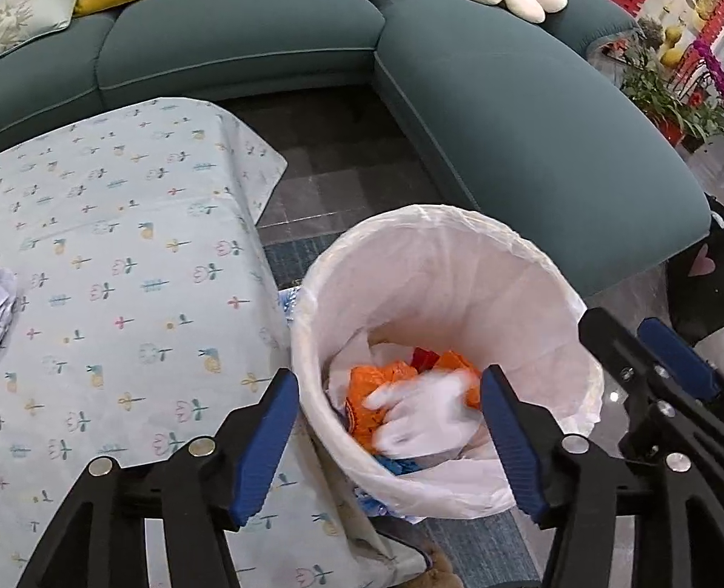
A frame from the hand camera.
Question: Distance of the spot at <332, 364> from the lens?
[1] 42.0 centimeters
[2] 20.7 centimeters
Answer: [1]

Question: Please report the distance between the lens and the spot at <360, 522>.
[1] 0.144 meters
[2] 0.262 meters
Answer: [2]

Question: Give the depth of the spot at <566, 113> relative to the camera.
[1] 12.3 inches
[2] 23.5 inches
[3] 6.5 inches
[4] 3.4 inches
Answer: [2]

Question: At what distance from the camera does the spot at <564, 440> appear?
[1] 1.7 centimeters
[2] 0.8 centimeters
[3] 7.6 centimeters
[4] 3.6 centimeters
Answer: [3]

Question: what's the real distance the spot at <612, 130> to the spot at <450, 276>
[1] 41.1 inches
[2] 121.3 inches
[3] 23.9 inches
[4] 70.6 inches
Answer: [3]

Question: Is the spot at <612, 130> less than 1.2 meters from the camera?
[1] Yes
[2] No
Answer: [1]

